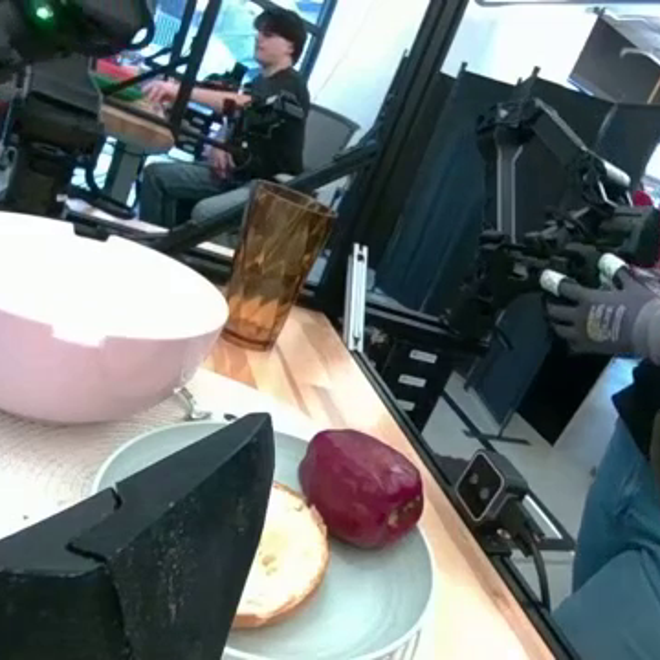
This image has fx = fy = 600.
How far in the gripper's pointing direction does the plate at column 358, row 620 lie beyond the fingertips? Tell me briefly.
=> 15.2 centimetres from the fingertips.
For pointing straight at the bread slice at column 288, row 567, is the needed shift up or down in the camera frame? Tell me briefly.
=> Down, toward the bread slice at column 288, row 567.
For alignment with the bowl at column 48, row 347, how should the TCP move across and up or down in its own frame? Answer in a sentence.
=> It's 19.7 centimetres to the left and 5.3 centimetres down in the gripper's frame.
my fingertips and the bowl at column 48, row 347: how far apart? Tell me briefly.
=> Close to 27.6 centimetres.
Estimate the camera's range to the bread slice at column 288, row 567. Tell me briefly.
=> Around 30.3 centimetres.
